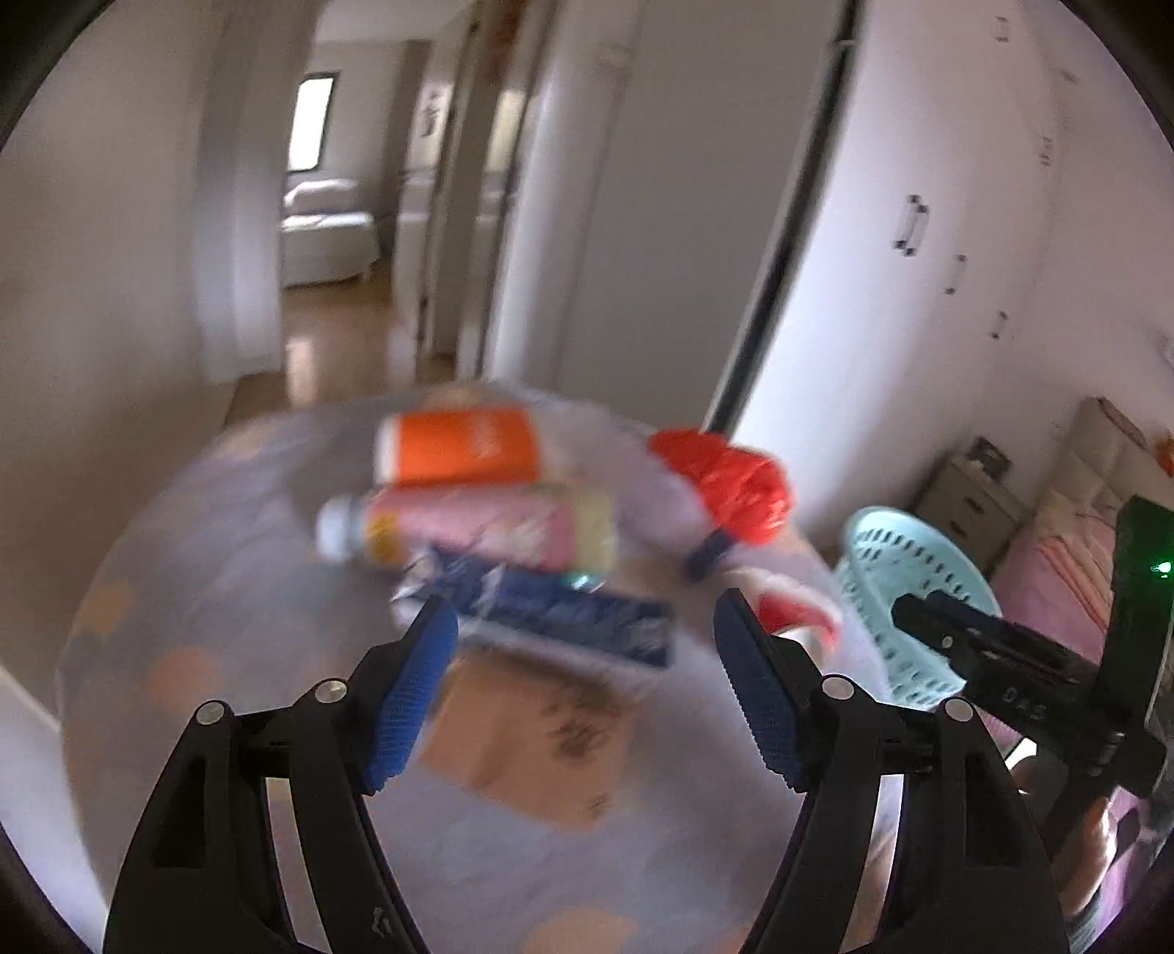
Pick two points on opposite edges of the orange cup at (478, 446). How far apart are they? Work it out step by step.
Actual span ~ 10.4 cm
Endpoints: (374, 451), (540, 444)
Apparent span = sqrt((540 - 374)**2 + (451 - 444)**2) = 166 px
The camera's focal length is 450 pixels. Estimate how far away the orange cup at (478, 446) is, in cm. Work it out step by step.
Depth = focal length * actual span / apparent span = 450 * 10.4 / 166 = 28.2 cm
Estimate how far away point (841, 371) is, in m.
0.765
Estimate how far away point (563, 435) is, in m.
0.298
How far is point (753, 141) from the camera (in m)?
0.505
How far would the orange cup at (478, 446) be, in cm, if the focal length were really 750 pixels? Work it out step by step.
Depth = focal length * actual span / apparent span = 750 * 10.4 / 166 = 47.0 cm
